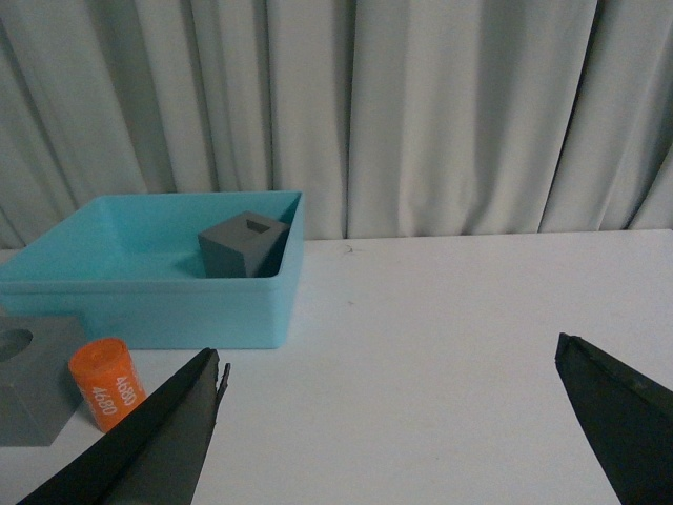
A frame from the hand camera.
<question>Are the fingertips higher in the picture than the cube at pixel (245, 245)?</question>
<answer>No.</answer>
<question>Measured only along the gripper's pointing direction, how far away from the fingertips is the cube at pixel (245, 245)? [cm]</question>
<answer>I'd say 38.4cm.</answer>
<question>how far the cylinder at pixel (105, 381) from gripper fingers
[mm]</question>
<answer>My estimate: 337mm.</answer>
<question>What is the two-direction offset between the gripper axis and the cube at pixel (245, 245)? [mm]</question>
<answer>Shift 124mm left and 180mm down.</answer>
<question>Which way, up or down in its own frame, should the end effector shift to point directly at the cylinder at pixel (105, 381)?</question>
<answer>Shift down.</answer>
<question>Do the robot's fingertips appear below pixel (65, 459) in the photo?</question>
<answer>No.</answer>
